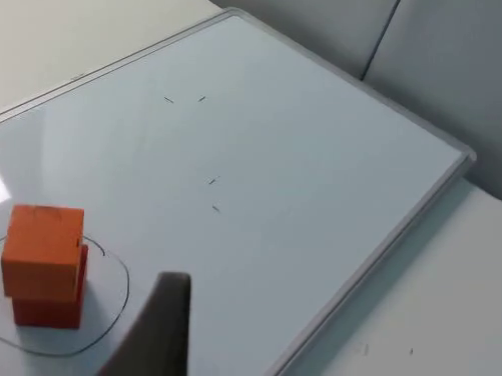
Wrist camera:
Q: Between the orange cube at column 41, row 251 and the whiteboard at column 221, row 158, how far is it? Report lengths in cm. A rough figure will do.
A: 29 centimetres
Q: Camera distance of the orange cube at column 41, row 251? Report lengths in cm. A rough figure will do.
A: 42 centimetres
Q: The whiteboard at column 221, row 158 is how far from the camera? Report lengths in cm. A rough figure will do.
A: 67 centimetres
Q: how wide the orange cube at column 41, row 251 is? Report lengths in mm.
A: 51 millimetres
